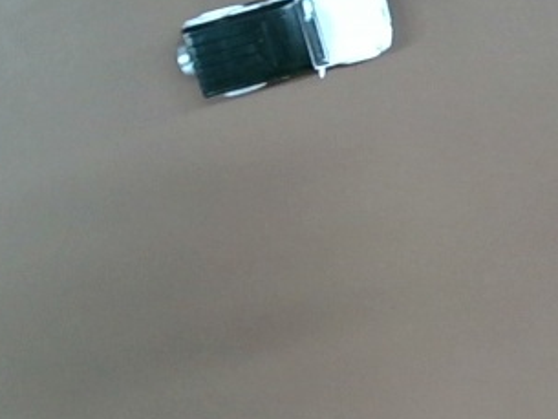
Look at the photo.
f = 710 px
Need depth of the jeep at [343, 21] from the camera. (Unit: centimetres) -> 44.7cm
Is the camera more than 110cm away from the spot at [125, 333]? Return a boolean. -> false
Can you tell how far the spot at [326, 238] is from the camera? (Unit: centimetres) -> 51.3cm
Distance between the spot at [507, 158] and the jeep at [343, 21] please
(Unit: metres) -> 0.146m
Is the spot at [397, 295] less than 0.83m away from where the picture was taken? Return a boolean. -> true
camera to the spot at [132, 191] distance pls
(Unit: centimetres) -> 52.0cm
